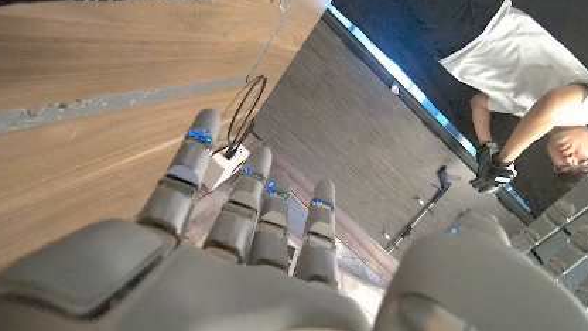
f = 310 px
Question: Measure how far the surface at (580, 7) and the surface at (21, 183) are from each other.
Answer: In the real scene, the surface at (580, 7) and the surface at (21, 183) are separated by 2.17 metres, point to point.

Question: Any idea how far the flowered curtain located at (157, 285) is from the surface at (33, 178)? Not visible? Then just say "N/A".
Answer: N/A

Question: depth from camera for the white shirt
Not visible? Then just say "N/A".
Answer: The distance between the lens and the white shirt is 1.19 metres.

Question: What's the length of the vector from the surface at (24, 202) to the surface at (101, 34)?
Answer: The surface at (101, 34) lies at a distance from the surface at (24, 202) of about 0.17 metres.

